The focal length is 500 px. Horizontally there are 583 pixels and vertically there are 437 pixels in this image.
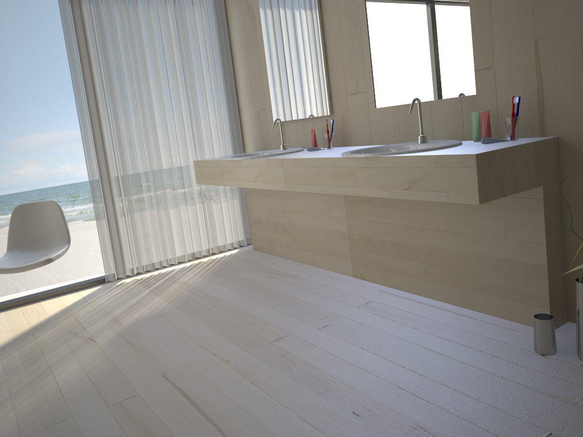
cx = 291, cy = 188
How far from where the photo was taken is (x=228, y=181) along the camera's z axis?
130 inches

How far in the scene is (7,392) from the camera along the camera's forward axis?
2.08 metres

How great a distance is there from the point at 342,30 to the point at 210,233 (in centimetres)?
186

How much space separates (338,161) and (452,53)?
0.74m

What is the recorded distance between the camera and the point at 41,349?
2.49 m

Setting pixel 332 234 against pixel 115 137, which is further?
pixel 115 137

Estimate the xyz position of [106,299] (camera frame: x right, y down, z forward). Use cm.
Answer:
(-117, 70, 318)

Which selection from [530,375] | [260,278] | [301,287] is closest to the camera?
[530,375]

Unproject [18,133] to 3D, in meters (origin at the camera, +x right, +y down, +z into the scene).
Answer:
(-6.62, -1.33, 12.22)

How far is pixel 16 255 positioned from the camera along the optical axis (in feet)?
9.64

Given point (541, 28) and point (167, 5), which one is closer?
point (541, 28)

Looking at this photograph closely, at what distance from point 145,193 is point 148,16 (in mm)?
1255

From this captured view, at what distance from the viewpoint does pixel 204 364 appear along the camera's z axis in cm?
212

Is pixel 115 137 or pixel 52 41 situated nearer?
pixel 115 137

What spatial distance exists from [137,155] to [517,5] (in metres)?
2.59

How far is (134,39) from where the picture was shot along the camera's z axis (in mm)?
3545

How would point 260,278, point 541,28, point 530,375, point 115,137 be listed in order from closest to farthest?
point 530,375 → point 541,28 → point 260,278 → point 115,137

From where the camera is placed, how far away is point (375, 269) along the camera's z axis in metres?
2.84

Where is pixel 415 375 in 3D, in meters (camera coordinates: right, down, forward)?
(0.45, 0.68, 1.82)

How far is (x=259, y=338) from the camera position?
2.30 meters

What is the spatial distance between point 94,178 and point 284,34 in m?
1.60

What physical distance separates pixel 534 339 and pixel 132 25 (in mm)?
3129

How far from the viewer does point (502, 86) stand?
2.17 metres
